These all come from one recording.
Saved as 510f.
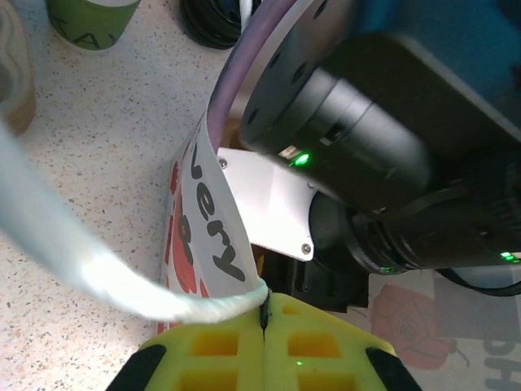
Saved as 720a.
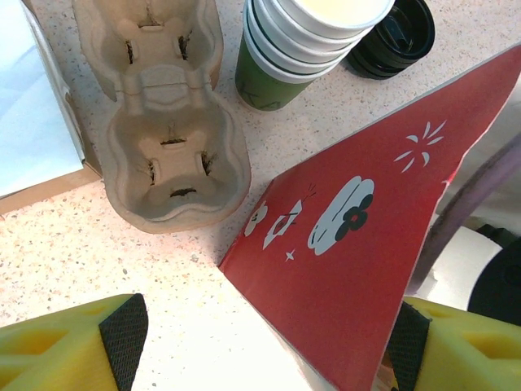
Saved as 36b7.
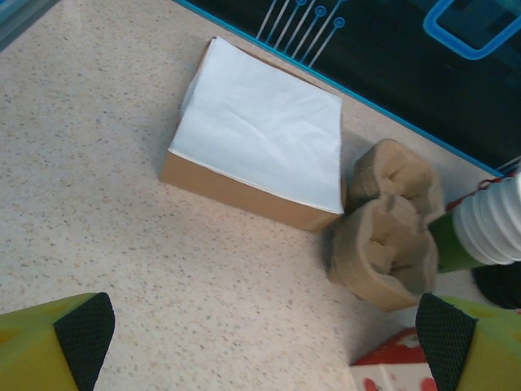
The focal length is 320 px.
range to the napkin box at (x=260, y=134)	36.9 centimeters.
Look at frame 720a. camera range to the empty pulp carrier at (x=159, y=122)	24.8 centimeters.
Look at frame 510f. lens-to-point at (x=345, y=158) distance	9.2 centimeters.
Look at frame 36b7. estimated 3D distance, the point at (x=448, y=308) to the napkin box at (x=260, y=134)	30.9 centimeters.
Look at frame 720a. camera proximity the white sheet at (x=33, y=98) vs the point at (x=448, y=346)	The point at (x=448, y=346).
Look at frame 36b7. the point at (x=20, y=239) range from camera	27.5 centimeters.
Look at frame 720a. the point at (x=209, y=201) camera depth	24.9 centimeters.
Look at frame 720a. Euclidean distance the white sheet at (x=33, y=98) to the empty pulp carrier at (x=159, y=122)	9.4 centimeters.
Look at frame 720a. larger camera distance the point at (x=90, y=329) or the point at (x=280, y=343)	The point at (x=280, y=343).
